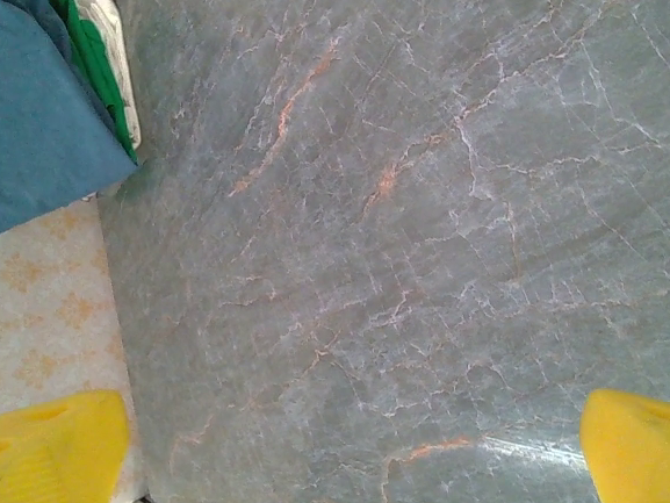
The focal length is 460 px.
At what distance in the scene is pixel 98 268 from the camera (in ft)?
2.454

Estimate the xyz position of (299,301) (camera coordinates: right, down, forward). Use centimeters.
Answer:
(-2.9, 4.0, 37.2)

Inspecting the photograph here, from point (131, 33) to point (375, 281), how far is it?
432 millimetres

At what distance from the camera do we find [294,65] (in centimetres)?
33.6

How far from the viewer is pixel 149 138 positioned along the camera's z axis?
0.525 meters

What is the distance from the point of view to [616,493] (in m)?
0.082

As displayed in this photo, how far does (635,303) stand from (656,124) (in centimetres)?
7.9

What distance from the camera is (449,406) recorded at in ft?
0.919

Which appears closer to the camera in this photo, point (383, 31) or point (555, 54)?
point (555, 54)

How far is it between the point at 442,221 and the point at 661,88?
4.78 inches

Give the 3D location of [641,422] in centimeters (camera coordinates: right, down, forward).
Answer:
(5.1, 2.9, 7.4)

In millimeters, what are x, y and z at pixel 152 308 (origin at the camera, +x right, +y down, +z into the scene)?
(-230, 72, 583)

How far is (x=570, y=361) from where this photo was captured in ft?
0.733

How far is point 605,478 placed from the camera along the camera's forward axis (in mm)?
85

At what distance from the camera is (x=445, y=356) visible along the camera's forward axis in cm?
27.7

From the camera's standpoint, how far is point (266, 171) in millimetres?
378

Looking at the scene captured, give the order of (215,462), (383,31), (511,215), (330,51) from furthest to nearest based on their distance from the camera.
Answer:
(215,462) > (330,51) > (383,31) > (511,215)

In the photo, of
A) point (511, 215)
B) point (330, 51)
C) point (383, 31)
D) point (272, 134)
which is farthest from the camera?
point (272, 134)

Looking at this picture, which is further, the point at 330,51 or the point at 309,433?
the point at 309,433

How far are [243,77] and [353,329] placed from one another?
9.02 inches

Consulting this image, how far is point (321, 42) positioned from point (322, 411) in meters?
0.282

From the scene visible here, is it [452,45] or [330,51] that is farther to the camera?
[330,51]

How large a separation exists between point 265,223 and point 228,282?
0.090 meters
